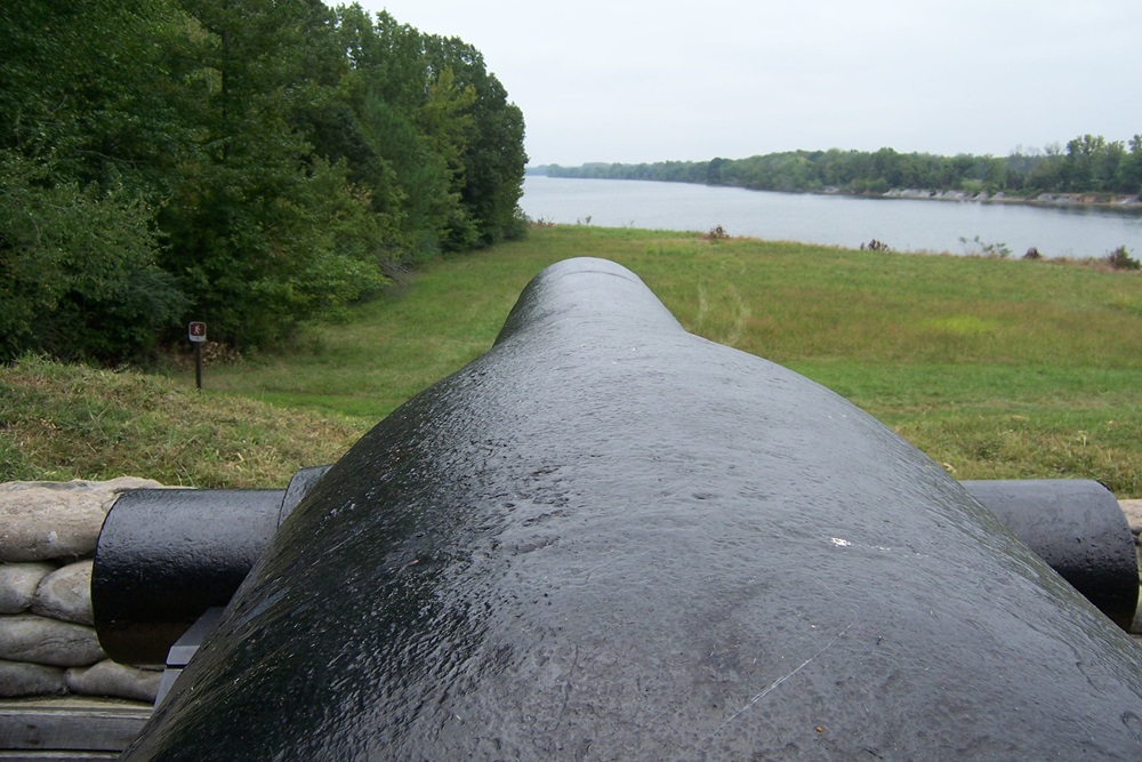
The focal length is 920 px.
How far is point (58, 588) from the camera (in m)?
3.035
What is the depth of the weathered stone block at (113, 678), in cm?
301.6
